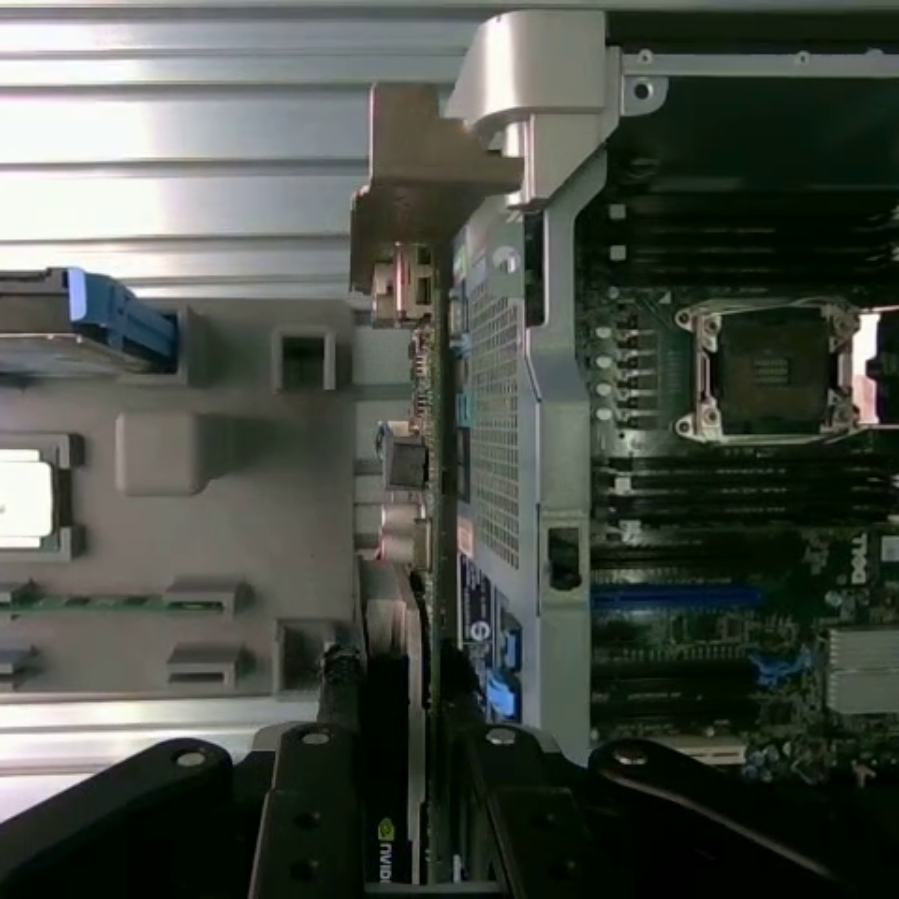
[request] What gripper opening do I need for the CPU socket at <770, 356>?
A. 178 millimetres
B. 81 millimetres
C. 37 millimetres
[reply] B.
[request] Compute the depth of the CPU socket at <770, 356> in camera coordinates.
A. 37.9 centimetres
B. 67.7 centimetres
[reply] A.
